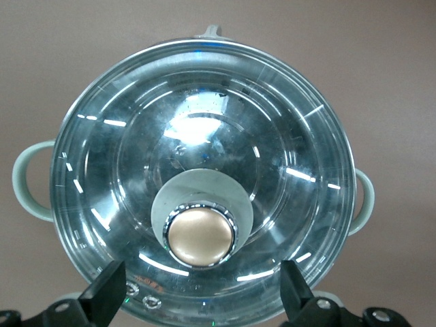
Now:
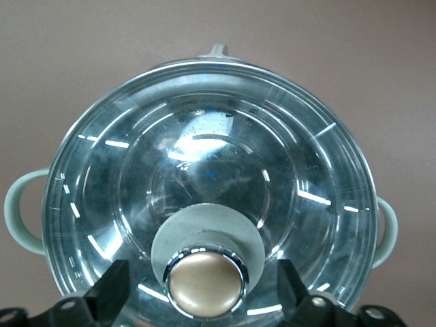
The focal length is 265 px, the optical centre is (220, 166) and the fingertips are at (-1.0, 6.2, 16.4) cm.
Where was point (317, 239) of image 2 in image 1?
[301, 213]
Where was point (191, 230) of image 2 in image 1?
[187, 193]
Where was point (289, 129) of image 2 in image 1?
[280, 108]
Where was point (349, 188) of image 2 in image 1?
[333, 167]
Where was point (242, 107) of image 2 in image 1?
[234, 87]
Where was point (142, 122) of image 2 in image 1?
[138, 101]
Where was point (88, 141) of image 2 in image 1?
[87, 120]
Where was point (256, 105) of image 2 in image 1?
[248, 85]
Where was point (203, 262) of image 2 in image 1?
[198, 217]
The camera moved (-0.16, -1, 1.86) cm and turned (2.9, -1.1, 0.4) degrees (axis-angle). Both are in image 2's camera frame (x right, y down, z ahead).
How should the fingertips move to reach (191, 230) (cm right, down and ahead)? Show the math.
Same point in image 1: (187, 193)
Lens distortion: small
With the camera's turn undone = (187, 193) rotated by (-2.9, 1.1, -0.4) degrees = (192, 207)
Disparity in y = 207 - 230 = -23 px
Pixels from centre = 207 - 166 = 41 px
Depth = (focal length · move down - pixels from centre · move ahead) / disparity = (265 · (-1) - 41 · 1.86) / (-23) = (-265 - 76.26) / (-23) = -341.26 / (-23) = 14.8 cm
Right of the camera = (x - centre x) · depth / focal length = (191 - 220) · 14.8 / 265 = -1.6 cm
Down from the camera = (y - centre y) · depth / focal length = (230 - 166) · 14.8 / 265 = 3.6 cm
Offset = (right, down, depth) - fingertips = (-1.6, 3.6, 14.8) - (-1.0, 6.2, 16.4) = (-0.6, -2.6, -1.6) cm
Is that point where the fingertips would close? no
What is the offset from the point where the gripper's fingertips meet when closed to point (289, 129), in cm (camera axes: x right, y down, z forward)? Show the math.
Same point in image 1: (280, 108)
Lens distortion: small
With the camera's turn undone = (280, 108) rotated by (-2.9, 1.1, -0.4) degrees = (284, 121)
Disparity in y = 121 - 129 = -8 px, too small to triangulate
Depth ≈ 19.0 cm
Right of the camera = (x - centre x) · depth / focal length = (289 - 220) · 19.0 / 265 = 4.9 cm
Down from the camera = (y - centre y) · depth / focal length = (129 - 166) · 19.0 / 265 = -2.7 cm
Offset = (right, down, depth) - fingertips = (4.9, -2.7, 19.0) - (-1.0, 6.2, 16.4) = (5.9, -8.9, 2.6) cm
Is that point where the fingertips would close? no
